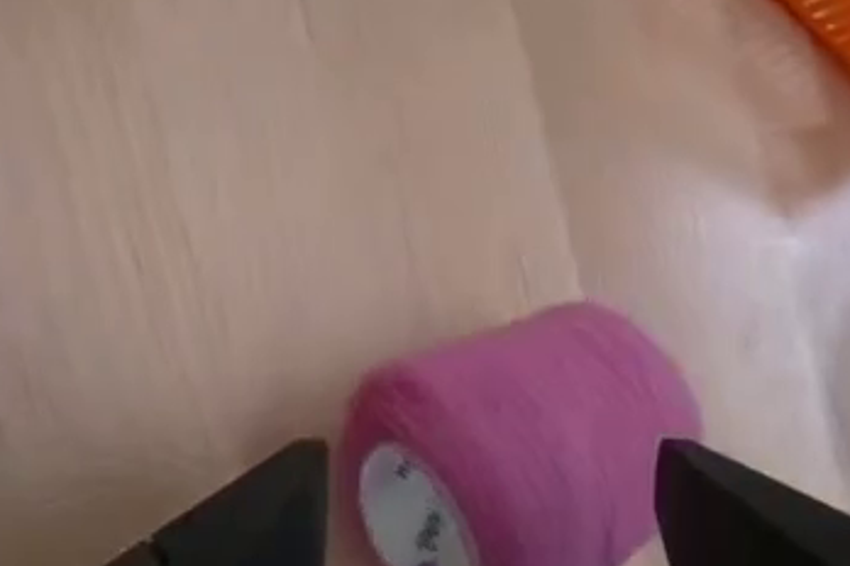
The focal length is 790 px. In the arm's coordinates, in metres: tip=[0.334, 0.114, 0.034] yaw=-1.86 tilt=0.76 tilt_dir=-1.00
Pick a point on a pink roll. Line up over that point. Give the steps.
Pink roll: at (521, 472)
Spot straight below the gripper: (480, 474)
Offset right in the image ≈ 0.006 m
Offset up in the image ≈ 0.000 m
Image right, in the arm's axes = (cos(yaw), sin(yaw)) = (cos(-1.86), sin(-1.86)) = (-0.285, -0.958)
Image up, in the arm's axes = (-sin(yaw), cos(yaw)) = (0.958, -0.285)
Move = offset right × image right + offset up × image up = 0.006 × (-0.285, -0.958) + 0.000 × (0.958, -0.285) = (-0.002, -0.006) m
Target = tip + move = (0.334, 0.114) + (-0.002, -0.006) = (0.332, 0.108) m
Length of the move = √((-0.002)² + (-0.006)²) = 0.006 m
Already lined up (within 0.02 m)? 0.006 < 0.02, so yes
